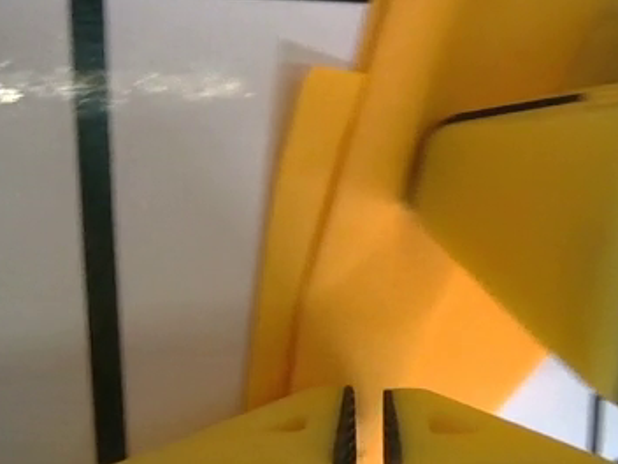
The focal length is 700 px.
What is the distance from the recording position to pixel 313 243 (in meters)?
0.10

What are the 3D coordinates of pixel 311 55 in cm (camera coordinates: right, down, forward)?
(0.0, -2.4, 9.3)

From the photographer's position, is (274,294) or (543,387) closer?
(274,294)

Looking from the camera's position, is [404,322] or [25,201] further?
[404,322]

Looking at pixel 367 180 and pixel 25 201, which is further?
pixel 367 180

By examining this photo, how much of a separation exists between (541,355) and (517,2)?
6.6 cm

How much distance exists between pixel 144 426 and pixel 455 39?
0.07m

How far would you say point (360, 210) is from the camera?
0.10 m

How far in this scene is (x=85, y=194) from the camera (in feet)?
0.27

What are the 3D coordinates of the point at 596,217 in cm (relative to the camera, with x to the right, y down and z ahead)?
(3.2, -0.2, 7.6)

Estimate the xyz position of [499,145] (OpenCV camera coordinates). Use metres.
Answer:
(0.025, -0.011, 0.089)

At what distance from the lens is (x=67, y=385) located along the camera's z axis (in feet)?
0.28

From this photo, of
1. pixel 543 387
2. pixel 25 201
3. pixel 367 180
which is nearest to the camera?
pixel 25 201

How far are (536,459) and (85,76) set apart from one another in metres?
0.06

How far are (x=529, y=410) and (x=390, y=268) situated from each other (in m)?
0.05

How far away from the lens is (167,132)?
3.35 inches

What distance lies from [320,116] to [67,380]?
0.05 m

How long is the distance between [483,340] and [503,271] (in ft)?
0.12

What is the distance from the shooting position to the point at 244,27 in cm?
8.7

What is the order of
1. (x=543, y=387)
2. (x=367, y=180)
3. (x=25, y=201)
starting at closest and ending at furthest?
(x=25, y=201)
(x=367, y=180)
(x=543, y=387)

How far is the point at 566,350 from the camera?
81mm

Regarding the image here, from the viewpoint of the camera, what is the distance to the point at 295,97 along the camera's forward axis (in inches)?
3.67

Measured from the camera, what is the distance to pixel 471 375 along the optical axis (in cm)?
12.3
